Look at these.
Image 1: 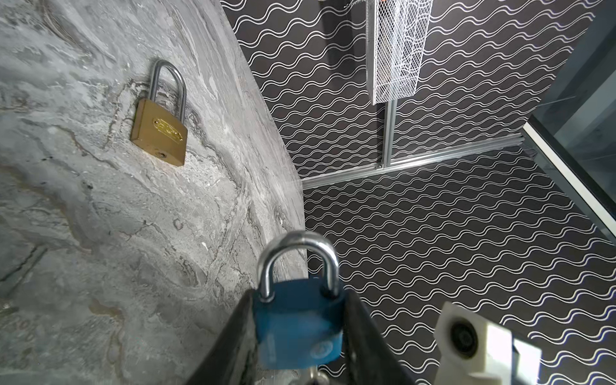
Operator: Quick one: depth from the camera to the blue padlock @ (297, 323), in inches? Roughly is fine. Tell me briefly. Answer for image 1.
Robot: Roughly 3 inches.
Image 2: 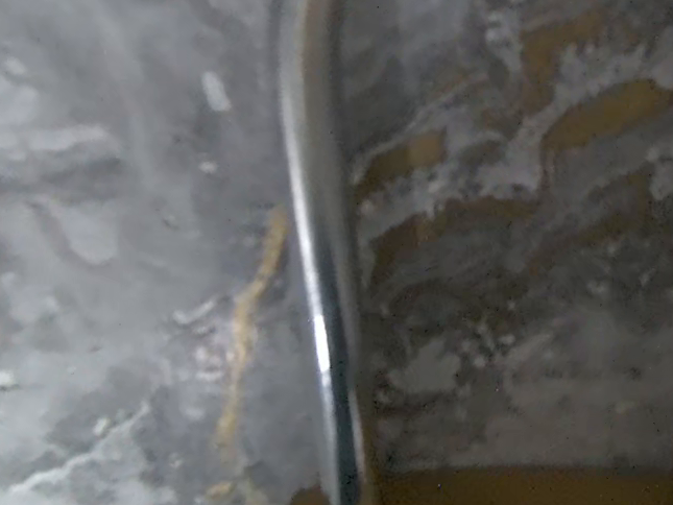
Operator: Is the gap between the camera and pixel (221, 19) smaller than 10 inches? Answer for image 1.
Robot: no
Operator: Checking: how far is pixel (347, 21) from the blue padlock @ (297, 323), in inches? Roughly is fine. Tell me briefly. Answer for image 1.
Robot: About 26 inches, straight-line.
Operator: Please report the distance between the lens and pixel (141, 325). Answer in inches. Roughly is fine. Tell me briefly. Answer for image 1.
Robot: That's 7 inches.
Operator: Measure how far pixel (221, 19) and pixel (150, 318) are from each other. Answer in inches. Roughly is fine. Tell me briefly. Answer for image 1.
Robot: It's about 20 inches.
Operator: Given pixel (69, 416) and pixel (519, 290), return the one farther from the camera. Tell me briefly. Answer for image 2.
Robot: pixel (69, 416)
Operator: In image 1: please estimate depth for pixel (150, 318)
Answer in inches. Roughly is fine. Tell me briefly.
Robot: Looks like 7 inches.
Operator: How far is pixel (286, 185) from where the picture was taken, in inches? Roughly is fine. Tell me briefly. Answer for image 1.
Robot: The camera is 29 inches from pixel (286, 185).
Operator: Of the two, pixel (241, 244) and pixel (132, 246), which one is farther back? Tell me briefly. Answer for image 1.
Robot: Pixel (241, 244) is the more distant one.
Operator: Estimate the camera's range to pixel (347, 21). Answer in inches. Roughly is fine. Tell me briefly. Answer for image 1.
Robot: It's 22 inches away.
